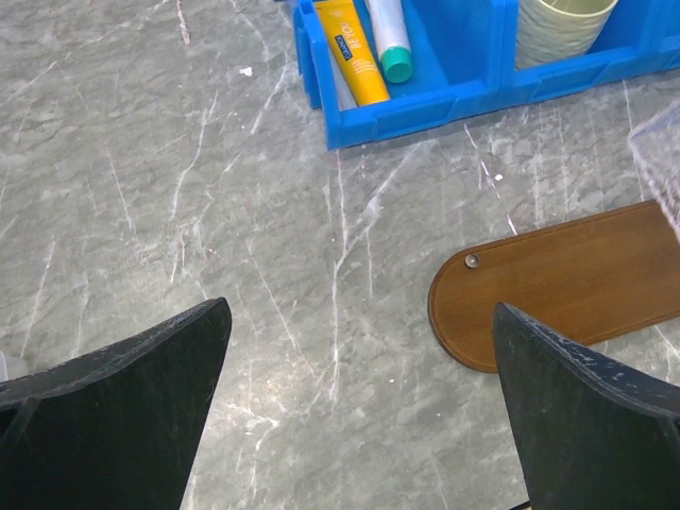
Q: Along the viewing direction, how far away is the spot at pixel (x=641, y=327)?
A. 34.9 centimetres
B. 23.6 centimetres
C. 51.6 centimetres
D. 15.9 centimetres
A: A
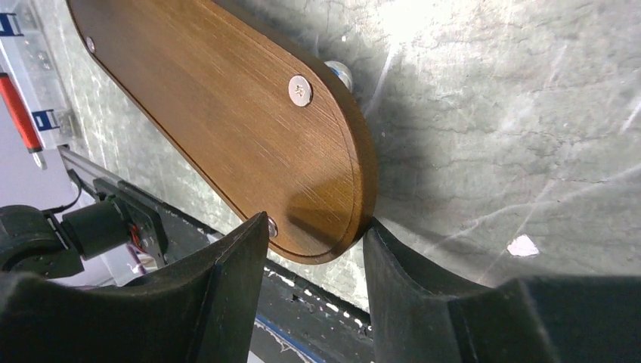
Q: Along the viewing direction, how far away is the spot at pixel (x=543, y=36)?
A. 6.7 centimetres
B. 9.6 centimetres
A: B
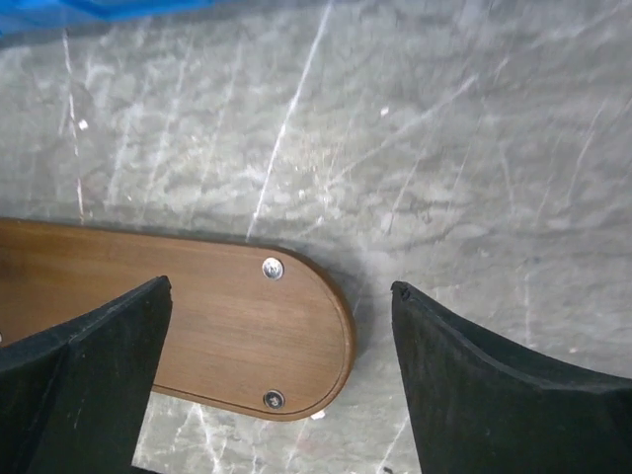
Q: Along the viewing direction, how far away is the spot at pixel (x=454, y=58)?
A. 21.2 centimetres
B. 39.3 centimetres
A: A
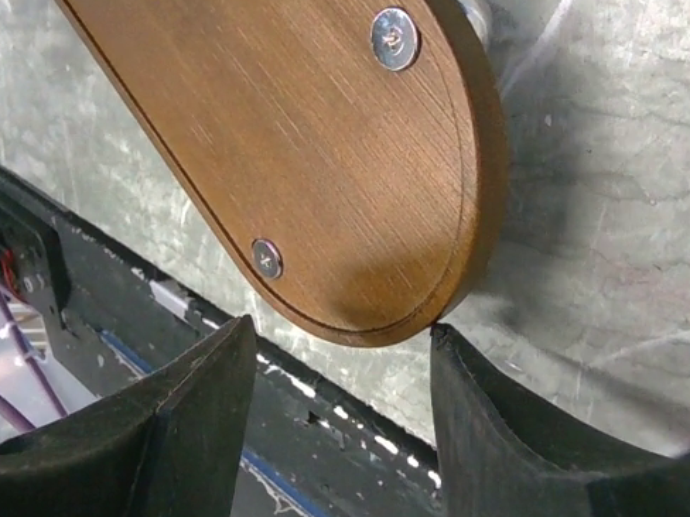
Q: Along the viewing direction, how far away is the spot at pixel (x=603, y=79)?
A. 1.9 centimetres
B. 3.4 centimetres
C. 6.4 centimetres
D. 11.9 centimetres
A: D
